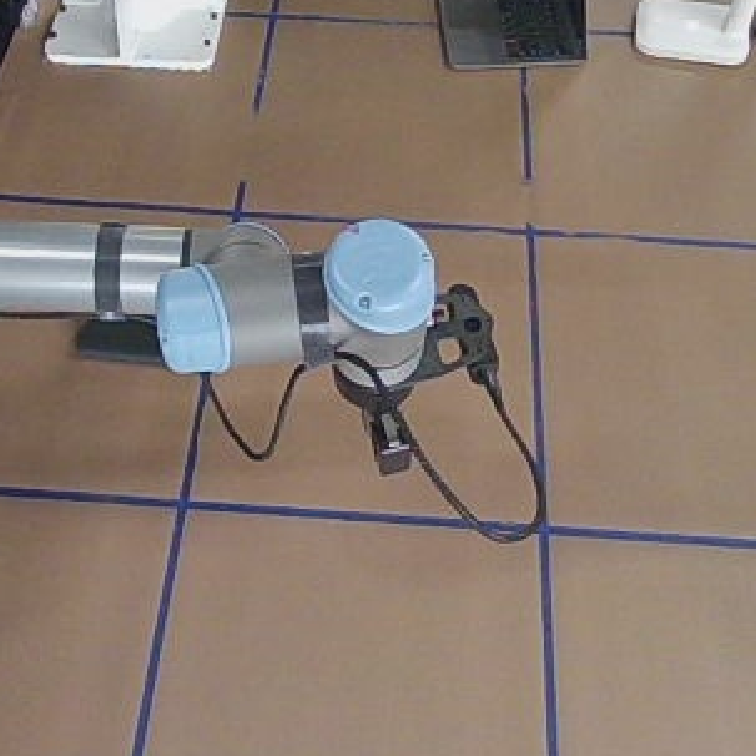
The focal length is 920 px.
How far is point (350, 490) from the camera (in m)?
1.027
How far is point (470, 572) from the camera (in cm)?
97.9
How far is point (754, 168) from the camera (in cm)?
130.2
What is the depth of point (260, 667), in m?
0.929
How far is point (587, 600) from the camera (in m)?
0.965
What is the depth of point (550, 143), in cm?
133.0
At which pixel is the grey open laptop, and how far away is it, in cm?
(525, 1), 149.9 cm
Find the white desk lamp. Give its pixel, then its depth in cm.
(674, 31), 143.8 cm
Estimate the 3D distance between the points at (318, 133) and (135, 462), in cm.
53.9
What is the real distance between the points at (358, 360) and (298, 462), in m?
0.399
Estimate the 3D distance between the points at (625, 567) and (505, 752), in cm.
22.5
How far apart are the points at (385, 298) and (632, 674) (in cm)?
57.0
